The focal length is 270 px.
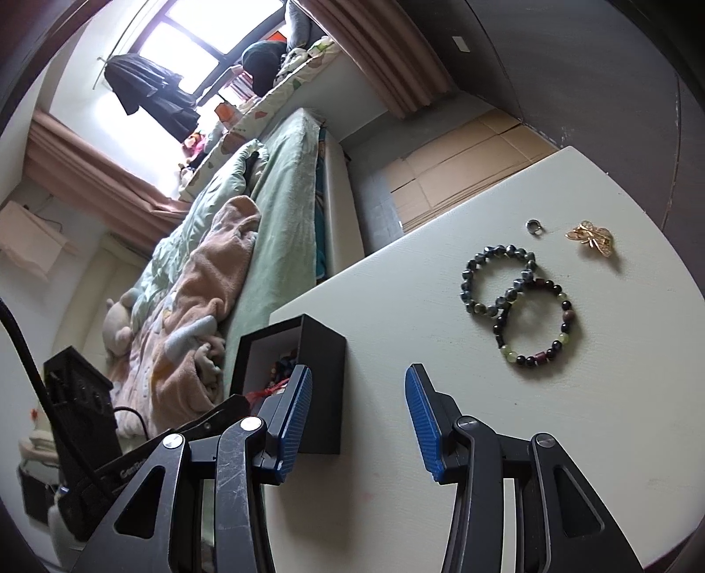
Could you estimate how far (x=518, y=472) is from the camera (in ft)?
0.200

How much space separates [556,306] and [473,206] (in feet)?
0.425

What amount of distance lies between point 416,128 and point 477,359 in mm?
1433

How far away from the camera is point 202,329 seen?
0.408 meters

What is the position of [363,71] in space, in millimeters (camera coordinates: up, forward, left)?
(1170, 994, -33)

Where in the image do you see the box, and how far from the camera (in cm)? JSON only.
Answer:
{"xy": [321, 366], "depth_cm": 22.5}

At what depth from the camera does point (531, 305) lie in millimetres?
168

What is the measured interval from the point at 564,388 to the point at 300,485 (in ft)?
0.783

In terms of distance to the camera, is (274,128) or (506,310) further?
(274,128)

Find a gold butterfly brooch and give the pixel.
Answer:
(591, 236)

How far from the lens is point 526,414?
14.0 cm

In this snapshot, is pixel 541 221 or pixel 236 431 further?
pixel 541 221

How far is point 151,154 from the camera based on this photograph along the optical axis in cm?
149.2

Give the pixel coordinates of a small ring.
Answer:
[535, 227]

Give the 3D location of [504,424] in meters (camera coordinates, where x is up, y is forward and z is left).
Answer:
(-0.079, 0.146, -0.097)

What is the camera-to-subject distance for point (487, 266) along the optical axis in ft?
0.671

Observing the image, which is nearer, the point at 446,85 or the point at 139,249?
the point at 446,85

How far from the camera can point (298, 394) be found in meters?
0.097

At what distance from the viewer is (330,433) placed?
0.209m

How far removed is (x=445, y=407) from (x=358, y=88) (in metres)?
1.682
